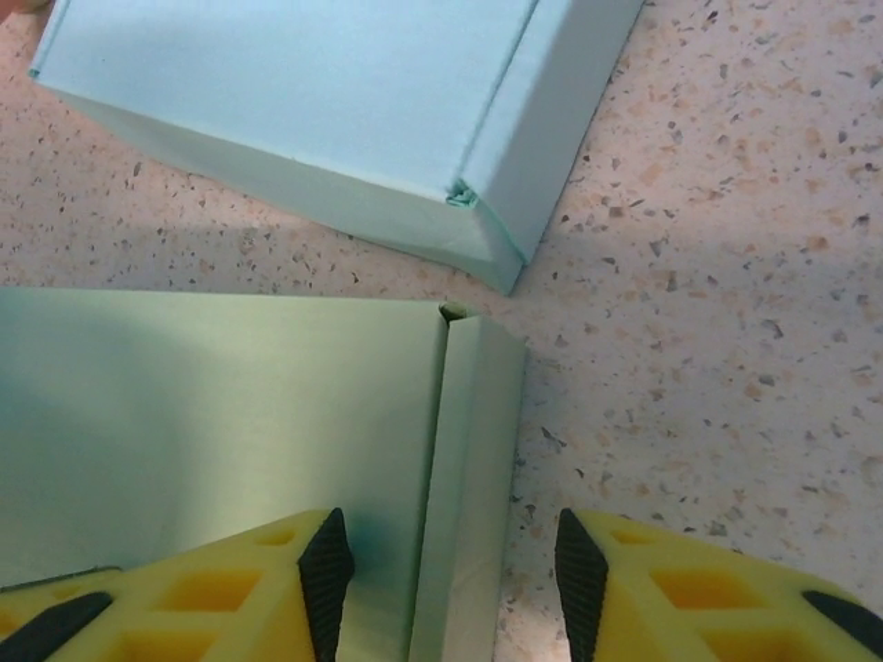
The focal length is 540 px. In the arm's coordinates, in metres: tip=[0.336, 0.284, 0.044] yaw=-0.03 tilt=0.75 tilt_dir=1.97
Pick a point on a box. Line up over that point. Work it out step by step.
Box: at (173, 421)
Going straight down, the gripper lands at: (451, 537)
Error right in the picture ≈ -0.063 m
Error up in the picture ≈ 0.021 m
Picture right, in the arm's axes = (cos(yaw), sin(yaw)) = (cos(-0.03), sin(-0.03)) = (1.000, -0.030)
Picture up, in the arm's axes = (-sin(yaw), cos(yaw)) = (0.030, 1.000)
Move = error right * picture right + error up * picture up = -0.063 * (1.000, -0.030) + 0.021 * (0.030, 1.000) = (-0.062, 0.023) m
New position = tip + move = (0.336, 0.284) + (-0.062, 0.023) = (0.274, 0.307) m
Length of the move = sqrt((-0.062)^2 + 0.023^2) = 0.066 m
Lined up to begin with (within 0.02 m)? 0.066 >= 0.02, so no
